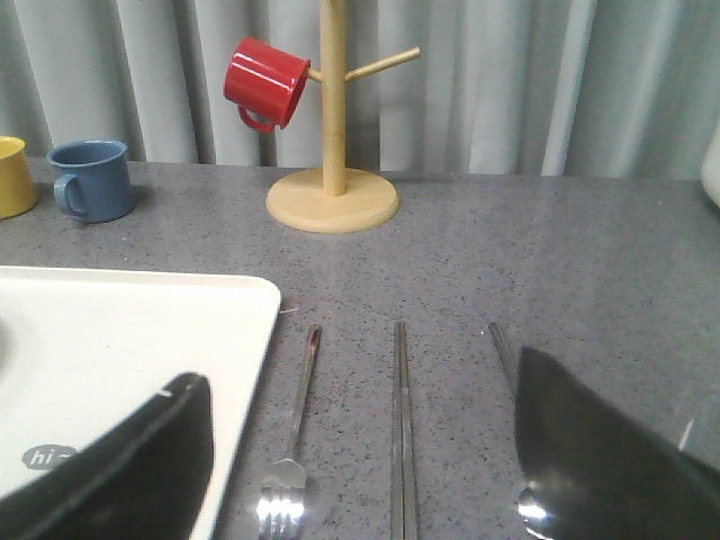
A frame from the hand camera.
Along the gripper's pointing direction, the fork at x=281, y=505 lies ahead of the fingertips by 5.5in.
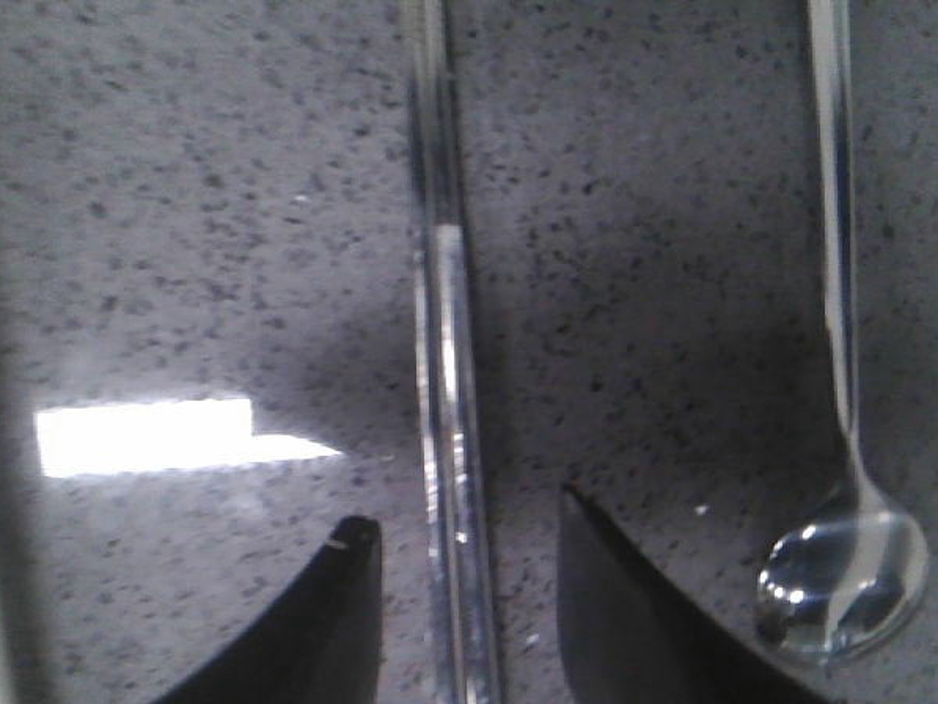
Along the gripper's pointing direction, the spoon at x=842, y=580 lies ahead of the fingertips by 1.8in.
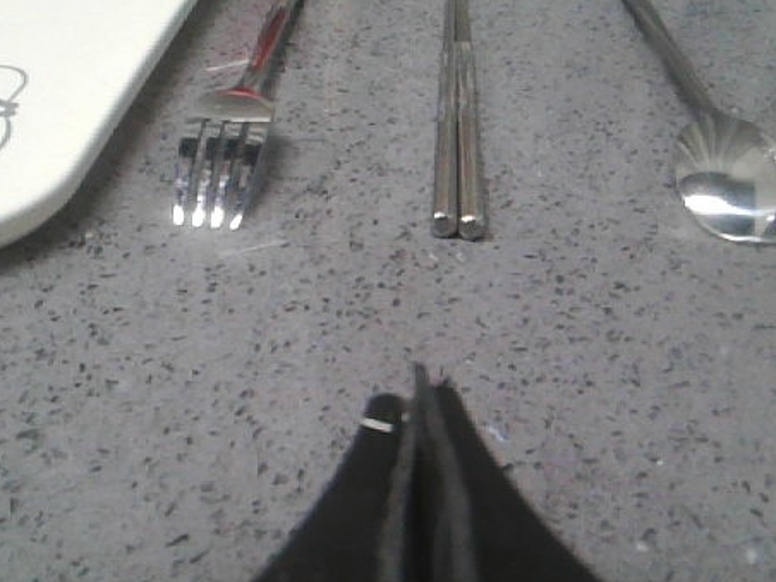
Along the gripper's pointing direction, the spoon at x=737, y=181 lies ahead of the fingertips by 5.6in.
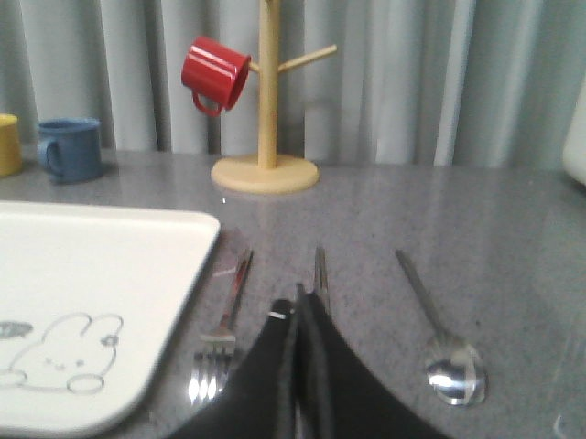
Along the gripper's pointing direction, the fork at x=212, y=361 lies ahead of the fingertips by 5.1in.
